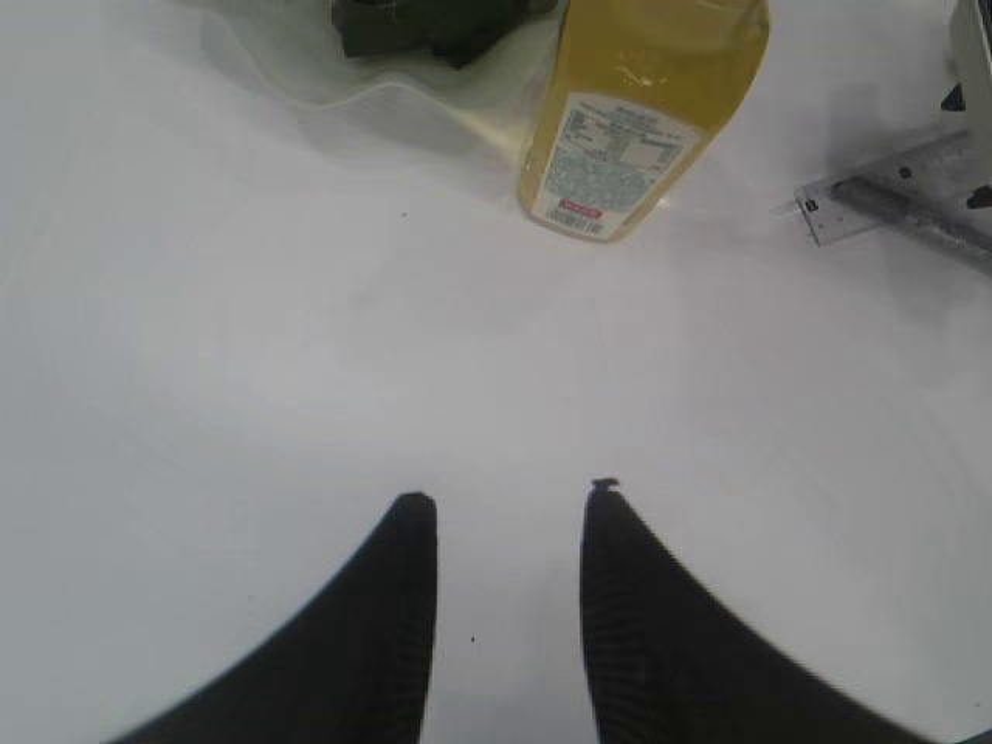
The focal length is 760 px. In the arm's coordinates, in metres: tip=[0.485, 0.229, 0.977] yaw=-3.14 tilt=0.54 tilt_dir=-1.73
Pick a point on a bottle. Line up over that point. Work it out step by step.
Bottle: pixel (653, 76)
Going straight down, the gripper lands at: (455, 498)
Gap right in the image ≈ 0.048 m
Gap up in the image ≈ 0.124 m
Image right, in the arm's axes = (cos(yaw), sin(yaw)) = (cos(-3.14), sin(-3.14)) = (-1.000, -0.002)
Image up, in the arm's axes = (-sin(yaw), cos(yaw)) = (0.002, -1.000)
Move = gap right · image right + gap up · image up = 0.048 · (-1.000, -0.002) + 0.124 · (0.002, -1.000) = (-0.048, -0.124) m
Target = tip + move = (0.485, 0.229) + (-0.048, -0.124) = (0.437, 0.105) m
Distance to move = √((-0.048)² + (-0.124)²) = 0.133 m
Lined up before the move (within 0.02 m)? 0.133 ≥ 0.02, so no
